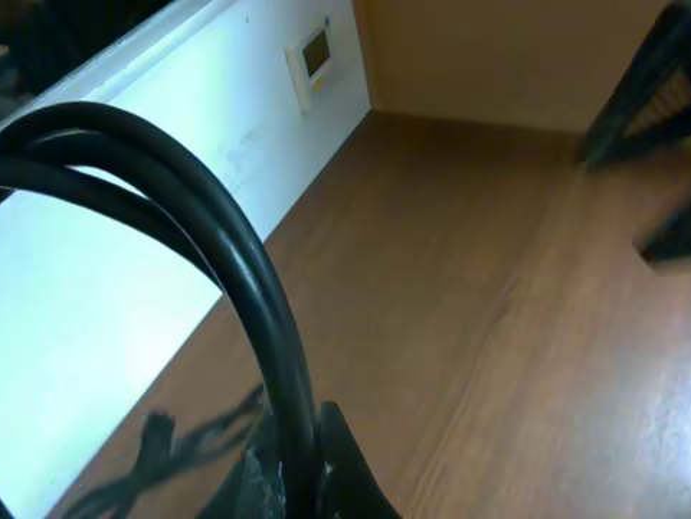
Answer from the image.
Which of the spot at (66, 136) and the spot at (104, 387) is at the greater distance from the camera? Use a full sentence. Comparing how far the spot at (66, 136) and the spot at (104, 387) are from the camera, the farther is the spot at (104, 387).
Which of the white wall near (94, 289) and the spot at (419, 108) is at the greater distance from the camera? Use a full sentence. Comparing how far the white wall near (94, 289) and the spot at (419, 108) are from the camera, the farther is the spot at (419, 108).
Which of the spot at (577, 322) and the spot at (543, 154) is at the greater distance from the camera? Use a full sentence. Comparing how far the spot at (577, 322) and the spot at (543, 154) are from the camera, the farther is the spot at (543, 154).
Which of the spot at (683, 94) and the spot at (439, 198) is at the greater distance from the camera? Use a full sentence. Comparing how far the spot at (683, 94) and the spot at (439, 198) are from the camera, the farther is the spot at (439, 198).
